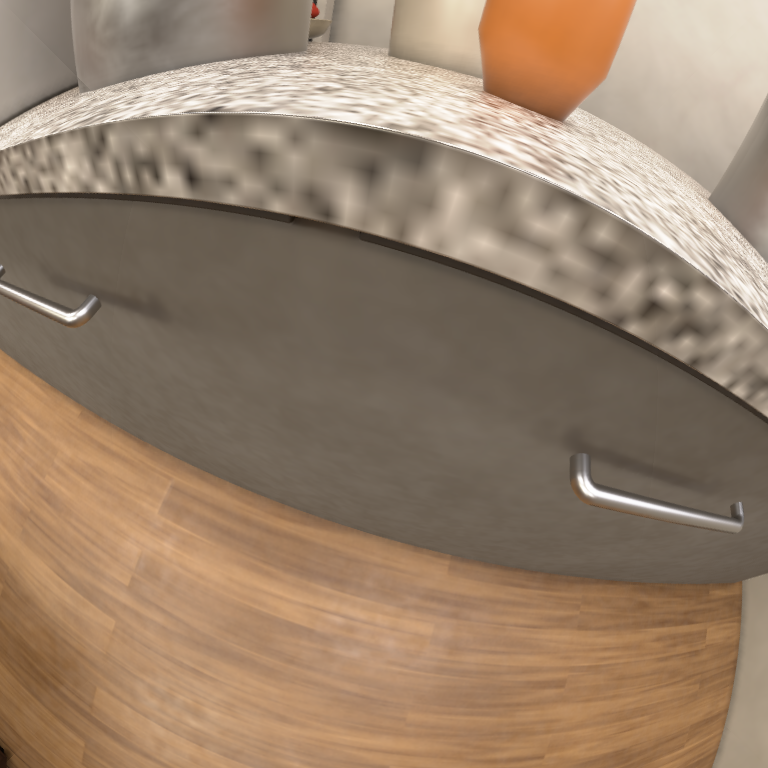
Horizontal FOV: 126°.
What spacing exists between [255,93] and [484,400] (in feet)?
0.860

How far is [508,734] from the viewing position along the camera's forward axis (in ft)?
1.899

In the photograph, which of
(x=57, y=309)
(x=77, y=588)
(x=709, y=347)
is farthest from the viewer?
(x=77, y=588)

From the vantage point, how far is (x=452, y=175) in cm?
10.0

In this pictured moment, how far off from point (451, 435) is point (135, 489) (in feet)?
3.167

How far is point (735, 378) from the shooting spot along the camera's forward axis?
11.7 cm

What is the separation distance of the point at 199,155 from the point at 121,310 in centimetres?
31.1

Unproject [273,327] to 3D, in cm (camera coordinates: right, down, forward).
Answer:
(-9.1, -4.7, 27.5)

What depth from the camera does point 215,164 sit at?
11.3 cm

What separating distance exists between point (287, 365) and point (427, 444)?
0.167 meters

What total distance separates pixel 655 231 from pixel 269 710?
1071mm

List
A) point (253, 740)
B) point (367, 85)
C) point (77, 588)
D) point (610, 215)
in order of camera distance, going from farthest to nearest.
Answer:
point (77, 588) > point (253, 740) > point (367, 85) > point (610, 215)

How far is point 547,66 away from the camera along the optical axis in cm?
16.4

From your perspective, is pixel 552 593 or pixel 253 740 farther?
pixel 552 593

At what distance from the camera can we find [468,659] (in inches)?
28.17

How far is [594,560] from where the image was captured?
0.657 metres

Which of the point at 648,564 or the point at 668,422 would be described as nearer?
the point at 668,422

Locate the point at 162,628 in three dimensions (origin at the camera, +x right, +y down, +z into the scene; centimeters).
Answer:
(-58.3, 64.4, 62.5)

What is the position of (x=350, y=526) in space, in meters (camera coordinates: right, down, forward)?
(-0.089, 0.378, 0.870)

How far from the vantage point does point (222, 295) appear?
257mm

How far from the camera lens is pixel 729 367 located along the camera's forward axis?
0.114 m

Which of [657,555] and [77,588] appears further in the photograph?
[77,588]

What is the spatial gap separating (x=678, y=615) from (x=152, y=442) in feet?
6.446
